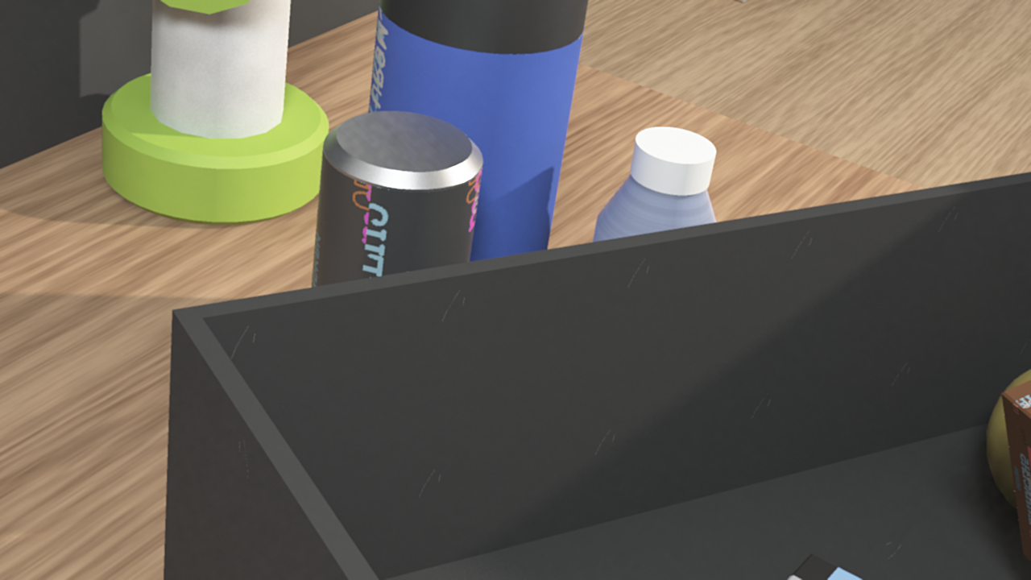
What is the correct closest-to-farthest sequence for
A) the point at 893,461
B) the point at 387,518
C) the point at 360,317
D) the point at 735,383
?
the point at 360,317, the point at 387,518, the point at 735,383, the point at 893,461

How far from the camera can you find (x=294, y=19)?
0.925m

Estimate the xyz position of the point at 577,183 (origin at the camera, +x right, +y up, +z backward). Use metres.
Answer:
(0.031, 0.054, -0.833)

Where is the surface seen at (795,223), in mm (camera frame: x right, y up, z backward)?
(96, 23, -564)

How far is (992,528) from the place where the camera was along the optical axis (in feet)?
2.048

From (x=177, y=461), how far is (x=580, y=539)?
0.542 feet

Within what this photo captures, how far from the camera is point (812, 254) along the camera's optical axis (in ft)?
1.890

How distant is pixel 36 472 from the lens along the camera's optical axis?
0.582 metres

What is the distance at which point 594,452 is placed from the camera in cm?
57.3

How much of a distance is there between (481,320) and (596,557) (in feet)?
0.370

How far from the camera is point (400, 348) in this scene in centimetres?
50.4

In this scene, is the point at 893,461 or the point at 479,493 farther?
the point at 893,461

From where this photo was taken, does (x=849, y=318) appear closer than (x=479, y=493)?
No

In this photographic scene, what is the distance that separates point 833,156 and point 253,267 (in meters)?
0.347

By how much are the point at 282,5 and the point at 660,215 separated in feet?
0.740

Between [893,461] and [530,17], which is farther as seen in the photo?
[893,461]

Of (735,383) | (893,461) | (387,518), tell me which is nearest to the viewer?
(387,518)

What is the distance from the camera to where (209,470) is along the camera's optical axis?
45.5 cm

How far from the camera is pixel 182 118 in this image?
2.433 ft

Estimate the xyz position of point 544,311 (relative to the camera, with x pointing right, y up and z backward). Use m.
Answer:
(0.009, -0.007, -0.526)

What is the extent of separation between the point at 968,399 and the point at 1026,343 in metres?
0.033

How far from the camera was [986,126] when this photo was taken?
10.307ft

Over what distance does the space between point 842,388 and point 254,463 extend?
0.279 m
